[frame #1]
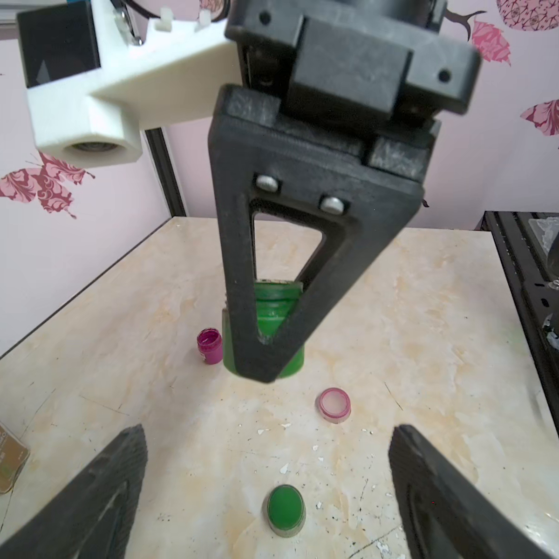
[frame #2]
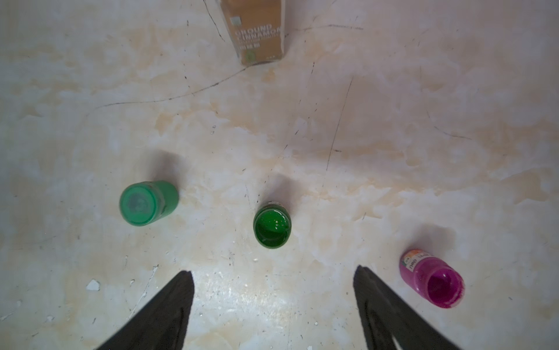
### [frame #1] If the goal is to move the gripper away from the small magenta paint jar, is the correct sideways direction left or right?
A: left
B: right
B: right

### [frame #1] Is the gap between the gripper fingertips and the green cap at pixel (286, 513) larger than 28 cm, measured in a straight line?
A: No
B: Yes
A: No

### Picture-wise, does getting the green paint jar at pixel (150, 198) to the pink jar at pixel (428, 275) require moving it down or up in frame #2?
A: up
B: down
B: down

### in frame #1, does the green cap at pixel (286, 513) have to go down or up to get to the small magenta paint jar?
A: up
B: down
A: up

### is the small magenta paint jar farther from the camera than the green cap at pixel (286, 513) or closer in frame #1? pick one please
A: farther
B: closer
A: farther

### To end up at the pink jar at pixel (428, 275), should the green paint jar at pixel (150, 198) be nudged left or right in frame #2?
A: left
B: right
B: right

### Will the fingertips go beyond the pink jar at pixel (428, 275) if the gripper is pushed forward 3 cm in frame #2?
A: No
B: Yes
A: No

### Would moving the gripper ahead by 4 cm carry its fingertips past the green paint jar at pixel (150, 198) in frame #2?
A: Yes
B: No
B: No

